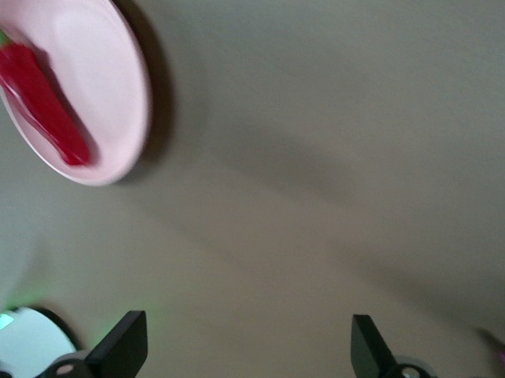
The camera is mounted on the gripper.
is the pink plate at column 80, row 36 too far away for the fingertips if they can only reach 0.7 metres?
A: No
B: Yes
A: No
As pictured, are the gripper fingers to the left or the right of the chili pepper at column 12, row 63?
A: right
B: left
A: right
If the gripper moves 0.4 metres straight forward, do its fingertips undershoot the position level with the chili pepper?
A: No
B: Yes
A: No
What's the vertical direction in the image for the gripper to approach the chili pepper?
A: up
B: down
A: up
